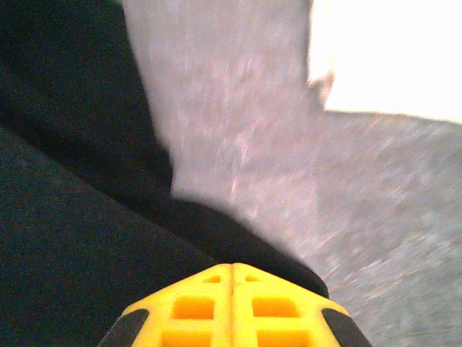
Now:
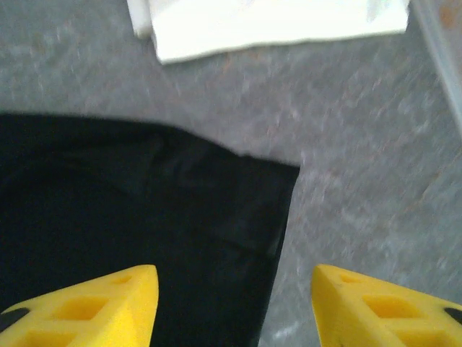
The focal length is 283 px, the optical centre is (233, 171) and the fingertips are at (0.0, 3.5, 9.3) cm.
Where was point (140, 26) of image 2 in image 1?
[314, 79]
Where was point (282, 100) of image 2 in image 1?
[414, 165]
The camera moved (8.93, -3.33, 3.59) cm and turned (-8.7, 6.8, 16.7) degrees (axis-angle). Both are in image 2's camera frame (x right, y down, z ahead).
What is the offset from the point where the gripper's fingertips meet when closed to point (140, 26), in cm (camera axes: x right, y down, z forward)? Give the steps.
In image 1: (314, 79)
Lens distortion: small
Corrected for the turn = (314, 79) rotated by (8.7, -6.8, -16.7) degrees = (246, 16)
Parallax in x = 246 - 140 = 106 px
Pixels from centre = 246 - 233 = 13 px
Depth = (focal length * move right - pixels from centre * move ahead) / parallax = (283 * 8.93 - 13 * 3.59) / 106 = (2527.19 - 46.67) / 106 = 2480.52 / 106 = 23.4 cm
Right of the camera ~ -7.8 cm
Down from the camera ~ -12.1 cm
Offset = (right, down, depth) - fingertips = (-7.8, -12.1, 23.4) - (0.0, 3.5, 9.3) = (-7.8, -15.6, 14.1) cm
If I closed now, would that point be between the fingertips? no
